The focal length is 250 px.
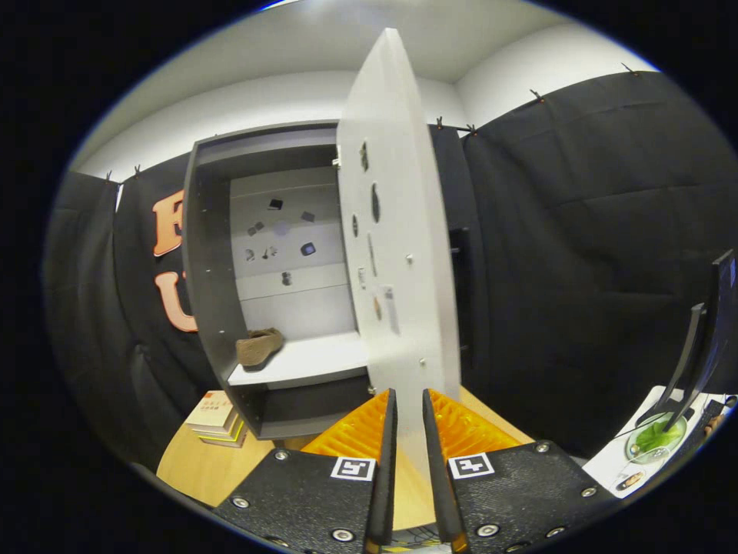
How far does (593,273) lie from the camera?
0.59 m

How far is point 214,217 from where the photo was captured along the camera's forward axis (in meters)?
0.56

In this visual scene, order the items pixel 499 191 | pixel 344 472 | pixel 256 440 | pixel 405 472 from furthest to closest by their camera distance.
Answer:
pixel 499 191, pixel 256 440, pixel 405 472, pixel 344 472

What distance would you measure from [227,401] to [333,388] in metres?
0.38

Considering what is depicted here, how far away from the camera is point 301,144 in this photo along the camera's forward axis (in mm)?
508

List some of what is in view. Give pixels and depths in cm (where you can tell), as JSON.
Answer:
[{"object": "shoe", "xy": [258, 346], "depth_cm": 50.6}, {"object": "bench", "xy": [204, 470]}, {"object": "open cabinet door", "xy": [397, 231]}]

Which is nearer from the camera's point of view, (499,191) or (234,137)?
(234,137)

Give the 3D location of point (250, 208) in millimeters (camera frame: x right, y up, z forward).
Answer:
(-386, 249, 720)

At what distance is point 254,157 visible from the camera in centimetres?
51.2

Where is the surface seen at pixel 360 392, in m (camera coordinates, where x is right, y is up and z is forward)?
(-0.035, -0.374, 0.651)

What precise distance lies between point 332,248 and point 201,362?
78.5 cm

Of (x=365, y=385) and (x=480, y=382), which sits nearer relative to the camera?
(x=365, y=385)

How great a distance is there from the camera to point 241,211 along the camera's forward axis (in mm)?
710

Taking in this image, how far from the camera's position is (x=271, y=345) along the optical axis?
57.1 centimetres

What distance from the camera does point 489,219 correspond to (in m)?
1.00

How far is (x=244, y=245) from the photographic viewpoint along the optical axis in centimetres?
71.7

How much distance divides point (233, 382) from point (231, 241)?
47.7 centimetres

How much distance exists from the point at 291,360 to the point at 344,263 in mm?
373
